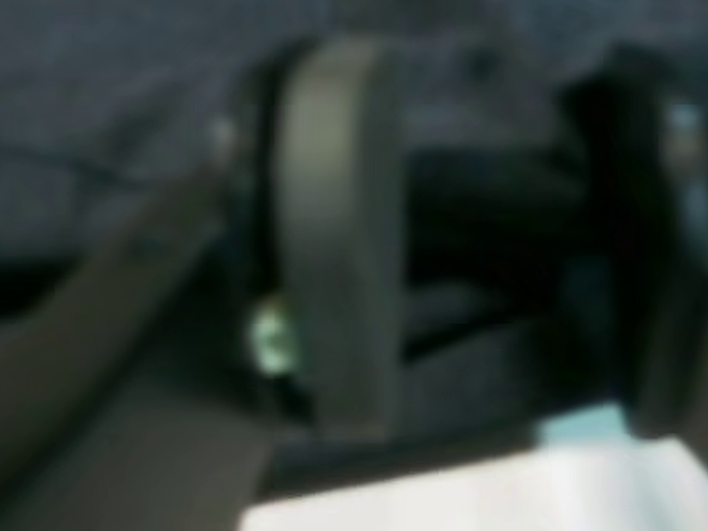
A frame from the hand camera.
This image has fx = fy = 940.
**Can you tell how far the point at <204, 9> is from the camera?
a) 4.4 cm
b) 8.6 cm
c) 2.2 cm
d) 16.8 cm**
d

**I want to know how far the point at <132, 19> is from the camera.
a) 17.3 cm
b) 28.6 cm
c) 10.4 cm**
a

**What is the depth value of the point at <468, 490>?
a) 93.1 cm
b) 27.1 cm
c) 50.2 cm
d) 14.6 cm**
d

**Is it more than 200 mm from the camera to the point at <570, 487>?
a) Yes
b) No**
b

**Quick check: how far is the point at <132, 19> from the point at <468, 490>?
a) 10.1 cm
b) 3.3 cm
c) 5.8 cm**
a

